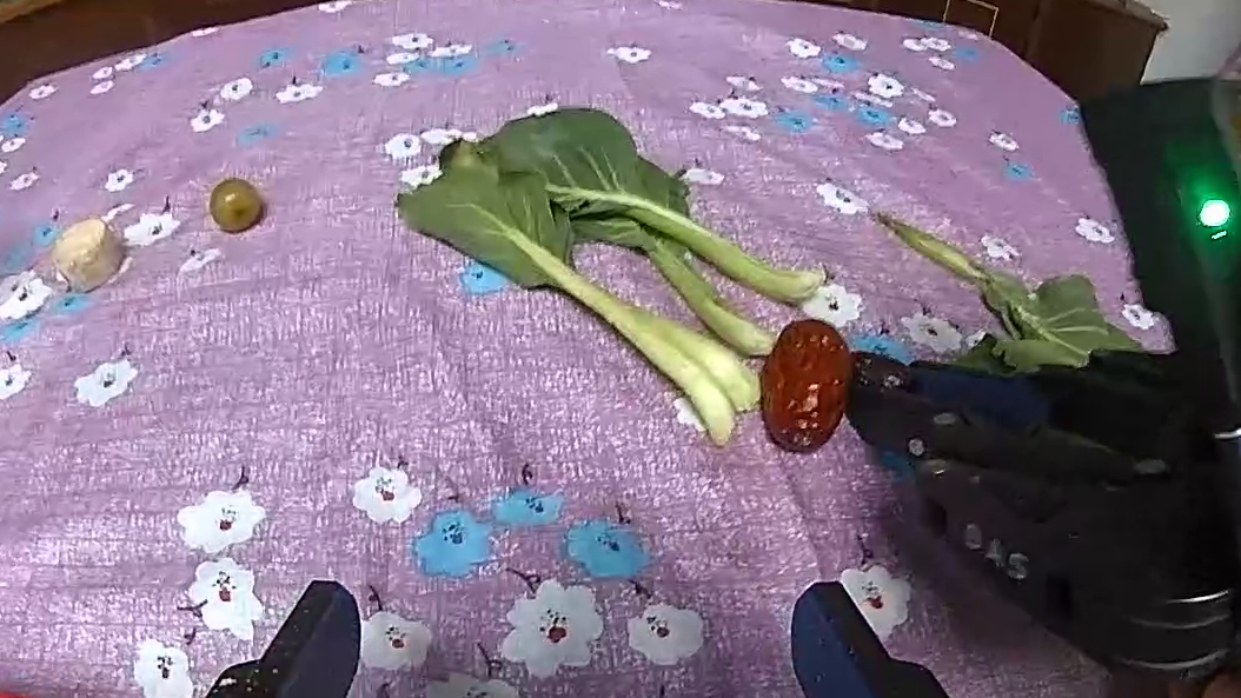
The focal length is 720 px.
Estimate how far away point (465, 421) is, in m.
0.222
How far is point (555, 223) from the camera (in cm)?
26.3
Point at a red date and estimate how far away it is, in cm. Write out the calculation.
Location: (811, 363)
Edge pixels: (793, 451), (814, 320)
Size in the image = √((814 - 793)² + (451 - 320)²) = 133 px
Actual size ≈ 4.1 cm
Depth = focal length · actual size / size in the image = 720 · 4.1 / 133 = 22.2 cm
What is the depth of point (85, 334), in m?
0.247
